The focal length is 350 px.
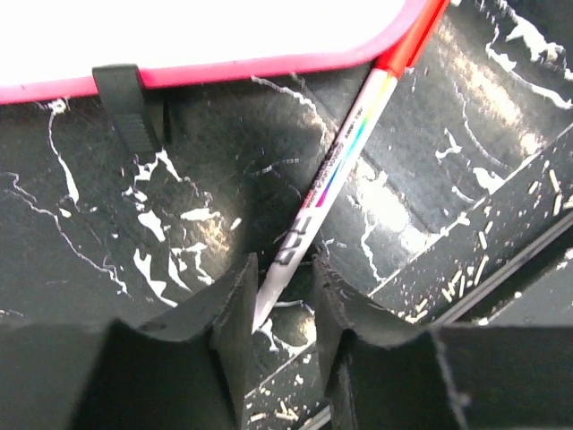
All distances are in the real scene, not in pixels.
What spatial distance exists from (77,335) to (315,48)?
0.101 m

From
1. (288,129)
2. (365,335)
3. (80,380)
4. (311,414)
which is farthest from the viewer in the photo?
(311,414)

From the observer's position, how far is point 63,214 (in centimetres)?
14.9

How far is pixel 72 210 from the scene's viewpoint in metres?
0.148

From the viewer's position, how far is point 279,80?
0.139 metres

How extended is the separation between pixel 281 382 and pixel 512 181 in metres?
0.151

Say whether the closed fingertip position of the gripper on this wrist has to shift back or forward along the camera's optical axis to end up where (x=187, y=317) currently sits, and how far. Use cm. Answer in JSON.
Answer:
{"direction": "back", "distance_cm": 6.7}

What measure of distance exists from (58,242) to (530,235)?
0.218 meters

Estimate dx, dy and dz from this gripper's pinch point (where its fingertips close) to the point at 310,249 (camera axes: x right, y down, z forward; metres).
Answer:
(0.012, -0.006, 0.002)

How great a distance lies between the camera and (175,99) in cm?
14.0

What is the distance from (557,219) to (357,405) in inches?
6.24

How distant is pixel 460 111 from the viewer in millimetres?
141

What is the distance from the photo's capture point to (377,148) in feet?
0.472

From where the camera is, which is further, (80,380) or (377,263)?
(377,263)

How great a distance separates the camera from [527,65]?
13.8 cm

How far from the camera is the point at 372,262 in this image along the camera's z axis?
153mm

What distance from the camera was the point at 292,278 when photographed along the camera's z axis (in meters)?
0.154

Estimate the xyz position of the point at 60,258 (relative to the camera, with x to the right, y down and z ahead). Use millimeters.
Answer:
(-100, 18, 152)

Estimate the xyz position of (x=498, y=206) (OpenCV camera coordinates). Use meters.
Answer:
(0.100, -0.006, 0.164)

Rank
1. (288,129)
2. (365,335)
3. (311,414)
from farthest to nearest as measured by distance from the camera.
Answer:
(311,414), (288,129), (365,335)

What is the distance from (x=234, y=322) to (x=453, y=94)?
12.4 cm

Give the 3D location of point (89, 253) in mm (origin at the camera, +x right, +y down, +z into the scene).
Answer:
(-87, 16, 152)

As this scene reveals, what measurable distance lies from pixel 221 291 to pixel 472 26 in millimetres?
137

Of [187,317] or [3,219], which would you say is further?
[3,219]

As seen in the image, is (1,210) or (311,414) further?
(311,414)

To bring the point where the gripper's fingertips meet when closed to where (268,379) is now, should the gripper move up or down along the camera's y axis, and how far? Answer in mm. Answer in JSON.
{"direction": "down", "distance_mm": 57}

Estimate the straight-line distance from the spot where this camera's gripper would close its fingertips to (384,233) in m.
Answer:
0.045
